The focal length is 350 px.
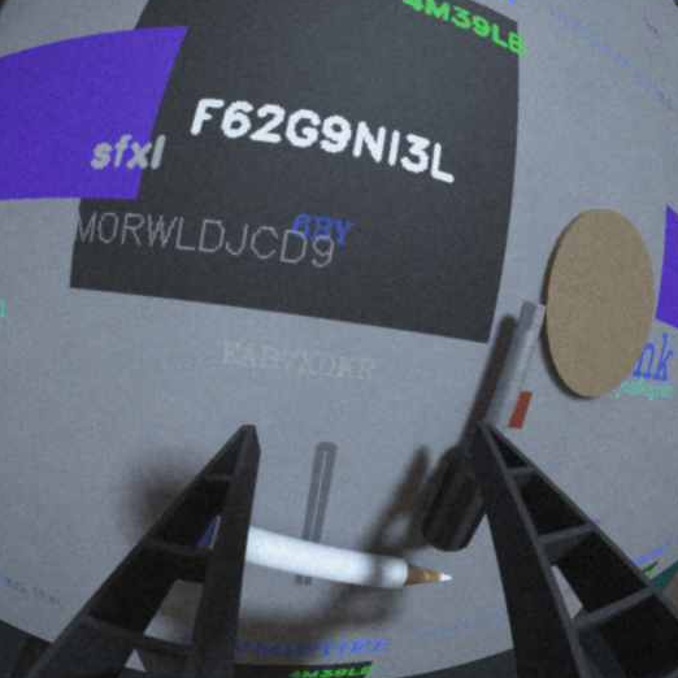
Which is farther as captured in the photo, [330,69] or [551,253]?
[551,253]

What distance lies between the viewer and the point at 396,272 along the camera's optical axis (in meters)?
0.111

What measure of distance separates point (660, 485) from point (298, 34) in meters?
0.355

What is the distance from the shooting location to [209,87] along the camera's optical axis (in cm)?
8.9

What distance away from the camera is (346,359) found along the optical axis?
0.114 m

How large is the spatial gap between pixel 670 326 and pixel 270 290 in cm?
22.1

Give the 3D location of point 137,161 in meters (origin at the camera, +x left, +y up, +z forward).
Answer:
(0.064, 0.057, 0.090)

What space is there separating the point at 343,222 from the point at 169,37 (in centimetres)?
9.5

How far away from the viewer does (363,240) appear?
10.7 cm

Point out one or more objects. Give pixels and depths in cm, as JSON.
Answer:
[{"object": "screwdriver", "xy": [460, 482], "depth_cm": 11.3}, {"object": "marker", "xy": [326, 560], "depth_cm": 11.6}, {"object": "coaster", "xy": [596, 301], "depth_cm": 12.4}]

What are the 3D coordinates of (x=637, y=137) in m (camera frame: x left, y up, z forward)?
(-0.157, 0.109, 0.118)

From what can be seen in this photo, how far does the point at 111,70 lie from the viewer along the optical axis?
0.080 meters

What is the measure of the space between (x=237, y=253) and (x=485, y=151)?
0.094m

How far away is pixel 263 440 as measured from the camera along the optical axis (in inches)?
4.51

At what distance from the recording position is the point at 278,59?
3.56 inches

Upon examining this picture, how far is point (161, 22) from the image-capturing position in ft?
0.259
